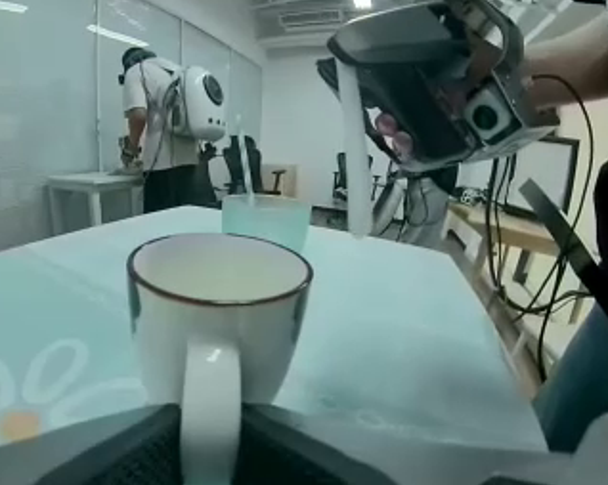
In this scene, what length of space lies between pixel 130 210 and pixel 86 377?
2.32 m

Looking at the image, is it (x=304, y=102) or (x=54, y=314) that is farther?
(x=304, y=102)

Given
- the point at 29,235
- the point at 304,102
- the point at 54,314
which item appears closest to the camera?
the point at 54,314

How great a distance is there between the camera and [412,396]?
18.3 cm

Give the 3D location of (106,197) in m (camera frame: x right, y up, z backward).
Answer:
(-1.438, 0.368, -1.793)

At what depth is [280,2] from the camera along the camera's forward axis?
11.295ft

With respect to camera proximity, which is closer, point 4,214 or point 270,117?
point 4,214

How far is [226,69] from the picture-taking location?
131.19 inches

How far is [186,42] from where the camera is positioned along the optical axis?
2.48m

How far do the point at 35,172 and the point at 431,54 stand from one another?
6.647ft

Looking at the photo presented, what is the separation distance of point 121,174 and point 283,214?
180.0cm

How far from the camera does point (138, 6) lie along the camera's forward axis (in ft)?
5.86

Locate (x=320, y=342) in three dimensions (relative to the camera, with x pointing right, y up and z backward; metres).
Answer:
(0.015, -0.077, -0.223)

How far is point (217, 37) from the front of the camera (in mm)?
2987

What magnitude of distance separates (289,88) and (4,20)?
4161 millimetres

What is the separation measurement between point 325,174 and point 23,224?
423.4 cm

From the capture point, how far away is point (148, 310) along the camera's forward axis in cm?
8.4

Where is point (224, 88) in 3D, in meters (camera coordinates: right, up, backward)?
(-0.891, 1.976, -3.367)

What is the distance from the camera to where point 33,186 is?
1240mm

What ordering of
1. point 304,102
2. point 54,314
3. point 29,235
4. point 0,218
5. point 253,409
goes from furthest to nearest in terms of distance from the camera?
point 304,102 > point 29,235 > point 0,218 > point 54,314 > point 253,409

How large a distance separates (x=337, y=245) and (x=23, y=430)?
46.2cm

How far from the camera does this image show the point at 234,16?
10.726ft

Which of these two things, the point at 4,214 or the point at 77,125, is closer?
the point at 4,214
